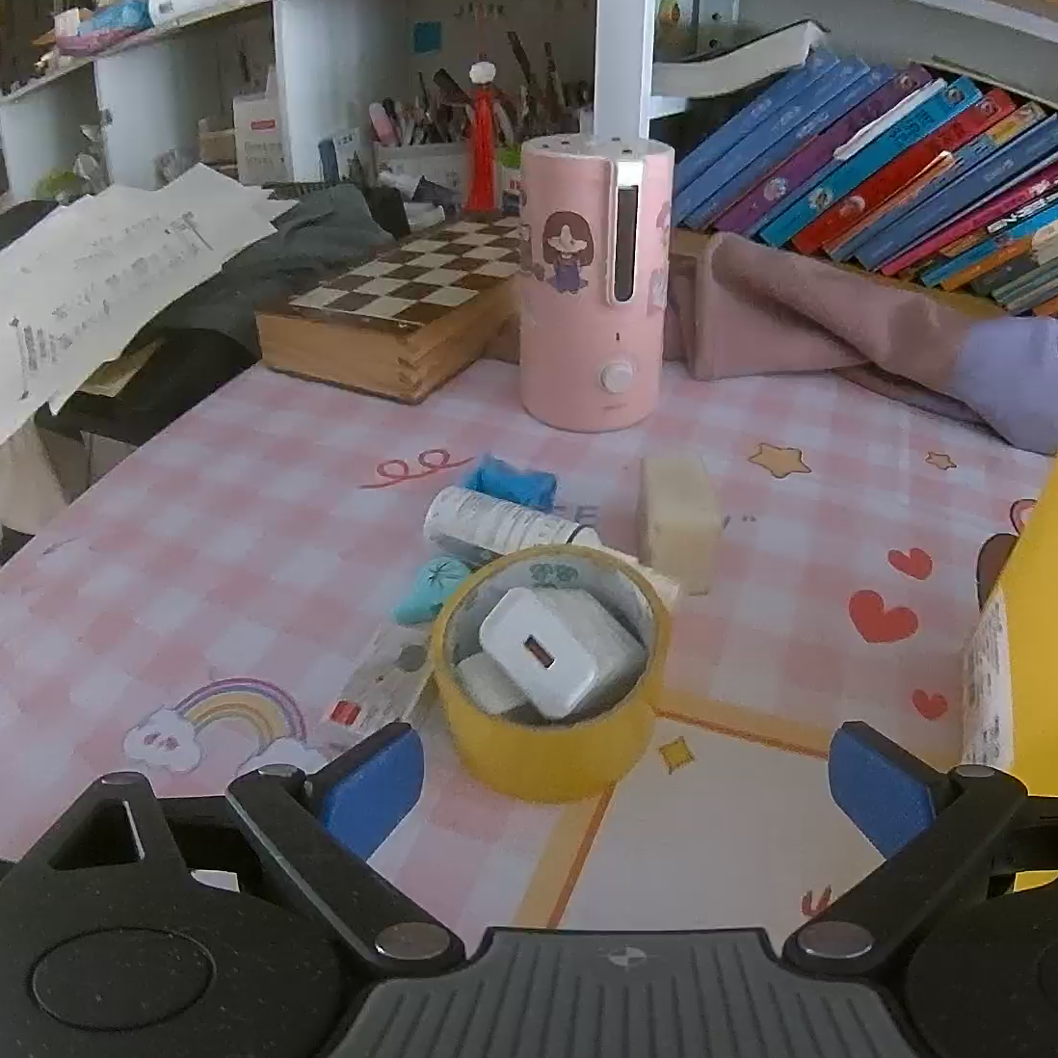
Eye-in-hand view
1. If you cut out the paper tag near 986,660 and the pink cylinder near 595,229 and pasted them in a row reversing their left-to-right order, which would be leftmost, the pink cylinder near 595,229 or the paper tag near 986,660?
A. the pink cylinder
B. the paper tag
B
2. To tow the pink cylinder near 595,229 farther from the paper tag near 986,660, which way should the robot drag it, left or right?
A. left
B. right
A
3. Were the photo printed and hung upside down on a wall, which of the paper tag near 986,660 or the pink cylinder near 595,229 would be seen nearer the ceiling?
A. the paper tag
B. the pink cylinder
A
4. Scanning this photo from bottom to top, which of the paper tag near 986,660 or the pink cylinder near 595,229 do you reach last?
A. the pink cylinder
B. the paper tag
A
